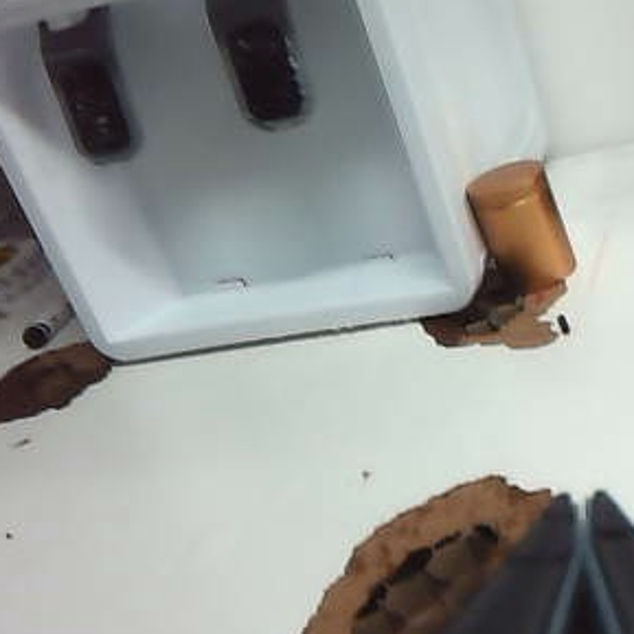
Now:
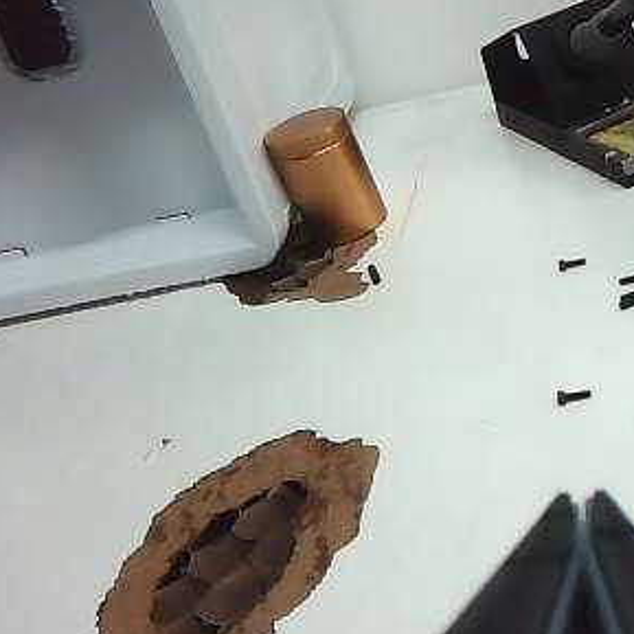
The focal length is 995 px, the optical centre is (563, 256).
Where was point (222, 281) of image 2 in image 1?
[420, 322]
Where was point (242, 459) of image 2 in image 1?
[437, 499]
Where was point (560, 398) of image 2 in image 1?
out of view
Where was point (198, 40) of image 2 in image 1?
[415, 95]
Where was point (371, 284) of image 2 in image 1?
[561, 334]
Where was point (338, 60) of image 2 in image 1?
[535, 113]
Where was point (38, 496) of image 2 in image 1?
[249, 518]
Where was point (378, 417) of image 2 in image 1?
[566, 469]
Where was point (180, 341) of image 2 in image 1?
[381, 378]
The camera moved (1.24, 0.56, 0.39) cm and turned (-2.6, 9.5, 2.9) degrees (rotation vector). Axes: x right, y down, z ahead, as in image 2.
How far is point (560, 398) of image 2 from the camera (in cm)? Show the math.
In image 1: out of view, so can't triangulate
Estimated depth ≈ 39.0 cm
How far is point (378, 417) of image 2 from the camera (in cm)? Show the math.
In image 1: (566, 469)
Lens distortion: small
Corrected for the turn = (566, 469) rotated by (2.6, -9.5, -2.9) degrees = (410, 428)
Parallax in x = 410 − 378 = 32 px
Pixels from centre = 410 − 563 = -153 px
Depth = (focal length × move right − pixels from centre × move ahead) / parallax = (995 × 1.24 − (-153) × 0.39) / 32 = (1233.8 − (-59.67)) / 32 = 1293.47 / 32 = 40.4 cm
